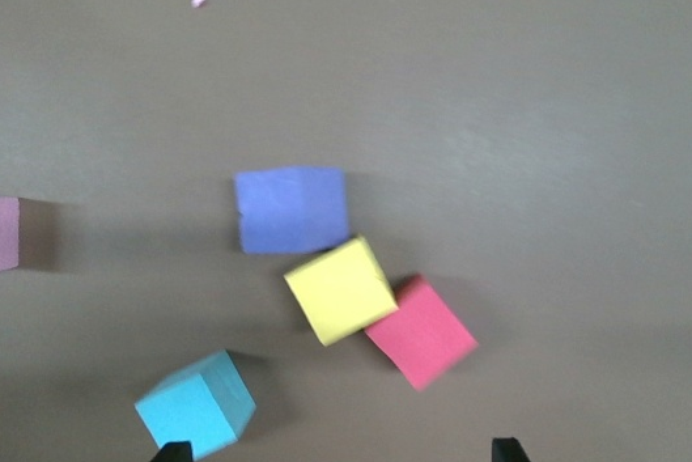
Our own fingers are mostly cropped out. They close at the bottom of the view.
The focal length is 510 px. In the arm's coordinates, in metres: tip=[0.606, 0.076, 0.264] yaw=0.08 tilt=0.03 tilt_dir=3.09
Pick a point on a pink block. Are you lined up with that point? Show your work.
Pink block: pixel (421, 337)
Spot straight below the gripper: (367, 309)
Error right in the image ≈ 0.041 m
Error up in the image ≈ -0.023 m
Image right, in the arm's axes = (cos(yaw), sin(yaw)) = (cos(0.08), sin(0.08)) = (0.997, 0.080)
Image up, in the arm's axes = (-sin(yaw), cos(yaw)) = (-0.080, 0.997)
Move = error right × image right + error up × image up = 0.041 × (0.997, 0.080) + (-0.023) × (-0.080, 0.997) = (0.043, -0.020) m
Target = tip + move = (0.606, 0.076) + (0.043, -0.020) = (0.649, 0.056) m
Length of the move = √(0.043² + (-0.020)²) = 0.047 m
Lined up (within 0.02 m)? 0.047 ≥ 0.02, so no
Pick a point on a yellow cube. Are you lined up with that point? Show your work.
Yellow cube: pixel (340, 288)
Spot straight below the gripper: (367, 309)
Error right in the image ≈ -0.019 m
Error up in the image ≈ 0.016 m
Image right, in the arm's axes = (cos(yaw), sin(yaw)) = (cos(0.08), sin(0.08)) = (0.997, 0.080)
Image up, in the arm's axes = (-sin(yaw), cos(yaw)) = (-0.080, 0.997)
Move = error right × image right + error up × image up = -0.019 × (0.997, 0.080) + 0.016 × (-0.080, 0.997) = (-0.020, 0.014) m
Target = tip + move = (0.606, 0.076) + (-0.020, 0.014) = (0.586, 0.090) m
Length of the move = √((-0.020)² + 0.014²) = 0.024 m
Lined up (within 0.02 m)? 0.024 ≥ 0.02, so no
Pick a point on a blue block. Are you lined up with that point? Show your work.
Blue block: pixel (200, 406)
Spot straight below the gripper: (367, 309)
Error right in the image ≈ -0.126 m
Error up in the image ≈ -0.072 m
Image right, in the arm's axes = (cos(yaw), sin(yaw)) = (cos(0.08), sin(0.08)) = (0.997, 0.080)
Image up, in the arm's axes = (-sin(yaw), cos(yaw)) = (-0.080, 0.997)
Move = error right × image right + error up × image up = -0.126 × (0.997, 0.080) + (-0.072) × (-0.080, 0.997) = (-0.120, -0.082) m
Target = tip + move = (0.606, 0.076) + (-0.120, -0.082) = (0.486, -0.006) m
Length of the move = √((-0.120)² + (-0.082)²) = 0.145 m
Lined up (within 0.02 m)? 0.145 ≥ 0.02, so no
